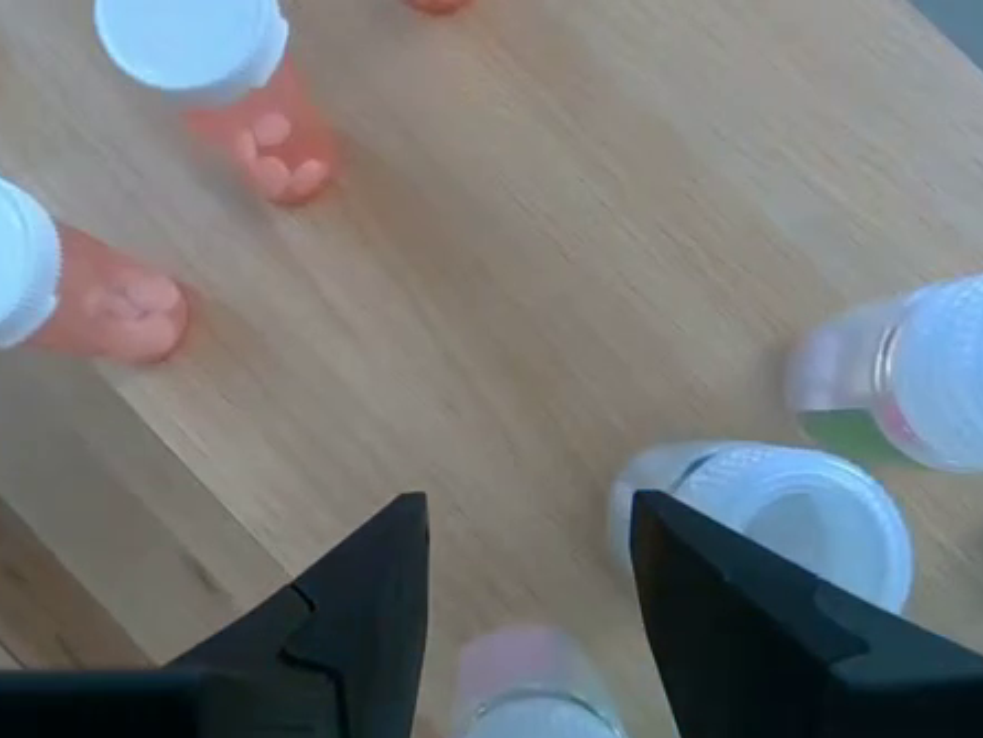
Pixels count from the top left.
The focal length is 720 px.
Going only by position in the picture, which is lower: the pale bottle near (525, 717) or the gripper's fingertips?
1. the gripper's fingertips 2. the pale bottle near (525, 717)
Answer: 2
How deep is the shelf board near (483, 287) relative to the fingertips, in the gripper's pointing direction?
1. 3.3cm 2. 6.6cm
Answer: 2
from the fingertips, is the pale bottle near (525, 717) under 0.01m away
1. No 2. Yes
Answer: 1
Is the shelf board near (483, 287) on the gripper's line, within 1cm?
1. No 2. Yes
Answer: 1
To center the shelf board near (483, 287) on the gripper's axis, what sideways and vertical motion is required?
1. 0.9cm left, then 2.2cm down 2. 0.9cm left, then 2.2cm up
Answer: 2
